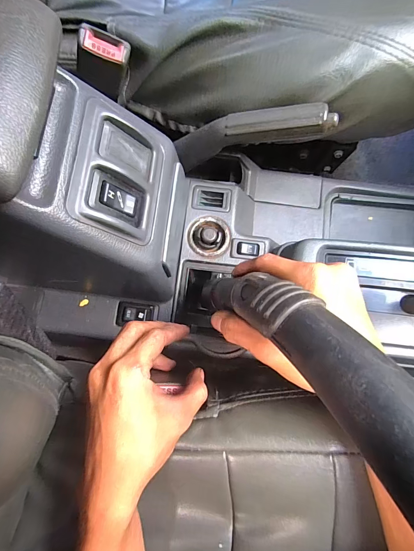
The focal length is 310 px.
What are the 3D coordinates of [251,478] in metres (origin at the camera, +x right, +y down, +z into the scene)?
(0.033, 0.154, 0.230)

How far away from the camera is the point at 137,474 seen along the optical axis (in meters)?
0.188

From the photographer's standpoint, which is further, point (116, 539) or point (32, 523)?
point (32, 523)

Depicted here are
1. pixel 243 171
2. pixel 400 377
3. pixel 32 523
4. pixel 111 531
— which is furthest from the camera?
pixel 243 171

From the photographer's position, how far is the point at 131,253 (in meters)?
0.240

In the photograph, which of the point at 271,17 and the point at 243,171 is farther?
the point at 243,171

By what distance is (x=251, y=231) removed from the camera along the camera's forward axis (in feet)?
1.363

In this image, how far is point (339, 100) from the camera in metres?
0.311

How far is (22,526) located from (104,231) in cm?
27.3

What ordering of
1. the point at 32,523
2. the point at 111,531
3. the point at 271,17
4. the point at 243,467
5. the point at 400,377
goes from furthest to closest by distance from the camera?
the point at 271,17 > the point at 32,523 > the point at 243,467 > the point at 111,531 > the point at 400,377

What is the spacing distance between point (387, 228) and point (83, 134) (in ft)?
1.386

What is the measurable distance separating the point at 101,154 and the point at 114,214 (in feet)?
0.141

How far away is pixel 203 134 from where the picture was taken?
13.14 inches

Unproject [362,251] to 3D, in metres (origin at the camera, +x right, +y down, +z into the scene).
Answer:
(0.154, -0.024, 0.319)

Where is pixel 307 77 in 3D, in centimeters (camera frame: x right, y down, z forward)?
(9.3, -18.5, 30.0)

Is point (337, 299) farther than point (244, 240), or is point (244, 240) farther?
point (244, 240)

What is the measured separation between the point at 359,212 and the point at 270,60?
0.250 m

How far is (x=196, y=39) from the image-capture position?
313mm

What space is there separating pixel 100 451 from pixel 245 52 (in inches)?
14.06

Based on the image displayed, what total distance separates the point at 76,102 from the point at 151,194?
8.1 cm

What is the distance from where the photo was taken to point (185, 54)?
1.037ft

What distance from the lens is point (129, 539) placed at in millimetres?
205

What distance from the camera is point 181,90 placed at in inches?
13.05
